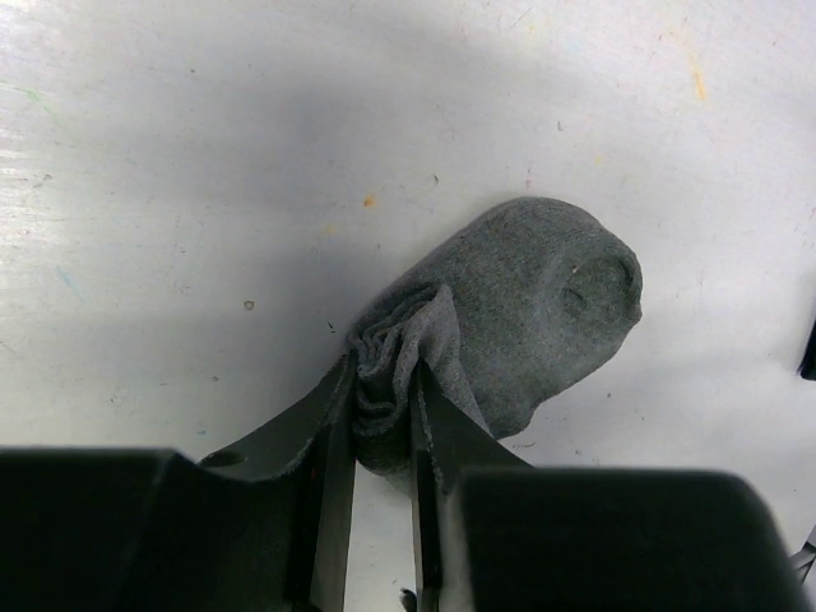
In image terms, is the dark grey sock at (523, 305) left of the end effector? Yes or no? no
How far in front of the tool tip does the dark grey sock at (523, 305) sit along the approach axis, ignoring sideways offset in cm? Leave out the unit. 2.9
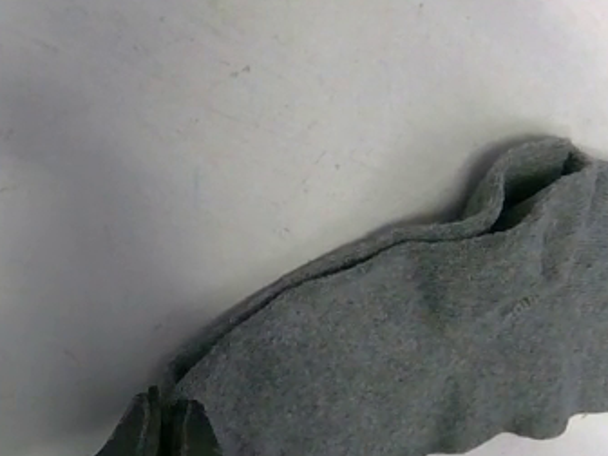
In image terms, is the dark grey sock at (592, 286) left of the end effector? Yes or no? no
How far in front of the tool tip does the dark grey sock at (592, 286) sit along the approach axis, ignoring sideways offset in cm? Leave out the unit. 6.0
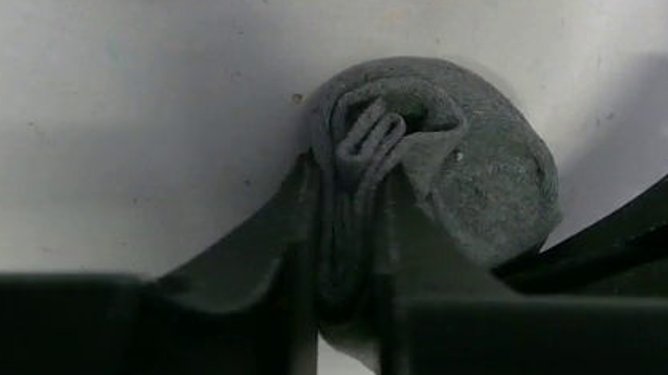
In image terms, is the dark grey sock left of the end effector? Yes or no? no
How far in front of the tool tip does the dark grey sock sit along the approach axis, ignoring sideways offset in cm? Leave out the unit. 1.2
